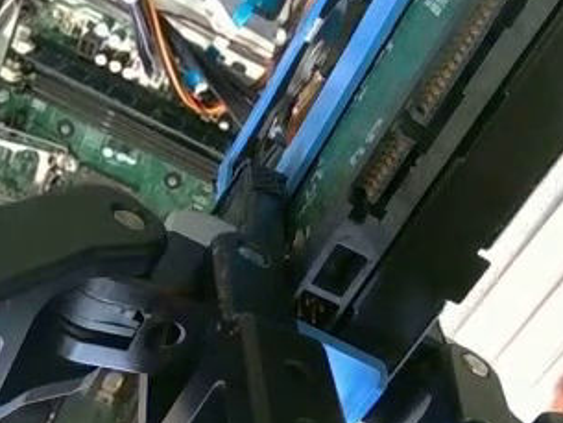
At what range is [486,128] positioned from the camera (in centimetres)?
10.8

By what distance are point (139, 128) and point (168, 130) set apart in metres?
0.02

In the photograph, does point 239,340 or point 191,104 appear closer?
point 239,340

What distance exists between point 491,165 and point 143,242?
0.174ft

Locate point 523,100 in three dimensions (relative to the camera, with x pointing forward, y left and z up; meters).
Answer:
(0.106, -0.035, 0.016)

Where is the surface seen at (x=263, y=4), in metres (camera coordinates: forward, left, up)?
(0.243, 0.006, 0.066)

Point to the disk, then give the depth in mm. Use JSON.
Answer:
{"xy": [462, 47], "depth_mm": 110}

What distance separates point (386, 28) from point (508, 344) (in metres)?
0.45

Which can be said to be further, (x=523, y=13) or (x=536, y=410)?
(x=536, y=410)

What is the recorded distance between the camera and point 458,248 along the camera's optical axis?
11.6 centimetres

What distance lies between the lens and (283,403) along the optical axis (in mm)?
85

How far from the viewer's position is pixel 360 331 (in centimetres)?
12.4

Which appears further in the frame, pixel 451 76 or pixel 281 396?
pixel 451 76

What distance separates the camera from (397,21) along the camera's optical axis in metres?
0.14

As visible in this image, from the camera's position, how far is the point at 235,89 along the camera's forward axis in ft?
1.29

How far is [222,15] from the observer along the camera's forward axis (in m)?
0.39

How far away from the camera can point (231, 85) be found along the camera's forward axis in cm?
39.5
